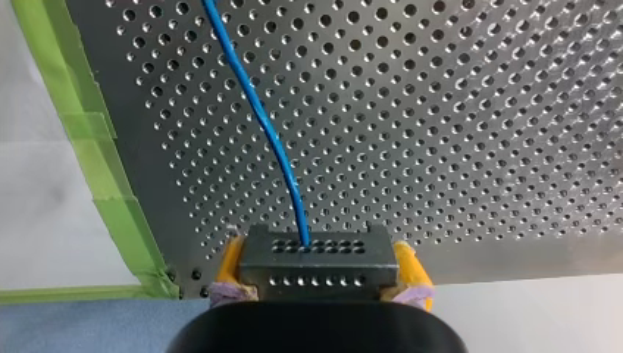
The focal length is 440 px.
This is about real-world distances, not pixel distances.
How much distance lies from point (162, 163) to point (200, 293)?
0.575ft

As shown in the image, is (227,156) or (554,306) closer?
(227,156)

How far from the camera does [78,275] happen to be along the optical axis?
48.3cm

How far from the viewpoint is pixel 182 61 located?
0.329m

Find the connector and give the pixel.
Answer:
[307, 250]

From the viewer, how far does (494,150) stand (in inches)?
14.52

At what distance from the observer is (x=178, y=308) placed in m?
0.643

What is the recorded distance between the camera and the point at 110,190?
0.407 meters

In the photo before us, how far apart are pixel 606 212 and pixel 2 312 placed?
70.9cm

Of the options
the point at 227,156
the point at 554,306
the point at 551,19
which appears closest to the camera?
the point at 551,19

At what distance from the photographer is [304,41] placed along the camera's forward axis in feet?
1.045

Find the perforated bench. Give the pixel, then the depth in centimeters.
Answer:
(476, 111), 34.8 centimeters

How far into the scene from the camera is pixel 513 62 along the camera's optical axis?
0.324 m

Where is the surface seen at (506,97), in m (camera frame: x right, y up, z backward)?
(0.148, 0.070, -0.340)

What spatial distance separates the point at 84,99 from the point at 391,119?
24.4cm

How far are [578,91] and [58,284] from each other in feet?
1.773

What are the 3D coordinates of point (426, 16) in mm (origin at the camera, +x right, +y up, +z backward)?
(78, 118, -306)

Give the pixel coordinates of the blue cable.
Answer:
(260, 119)

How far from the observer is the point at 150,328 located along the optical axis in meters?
0.628

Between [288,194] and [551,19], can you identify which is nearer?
[551,19]
